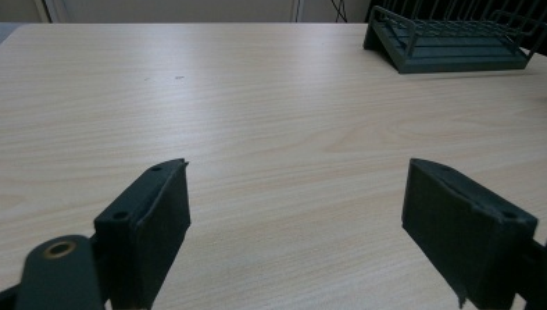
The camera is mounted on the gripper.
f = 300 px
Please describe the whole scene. A light, wood-patterned table fills most of the view and is largely bare. Two dark gripper fingers reach in from the lower left and lower right, and a dark rack with wire bars stands at the upper right. Behind the table are a greyish surface and some thin dark cables.
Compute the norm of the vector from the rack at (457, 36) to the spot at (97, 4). 149.9 centimeters
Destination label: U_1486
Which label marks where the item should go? U_1486
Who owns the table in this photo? The photo can't tell me who owns it.
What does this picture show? It shows a pale wood-grain tabletop seen between two dark gripper fingers, with a dark wire rack near the far edge.
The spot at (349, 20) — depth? 179.1 centimeters
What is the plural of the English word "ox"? Oxen
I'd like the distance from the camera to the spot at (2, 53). 32.6 centimeters
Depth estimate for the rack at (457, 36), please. 45.2 centimeters
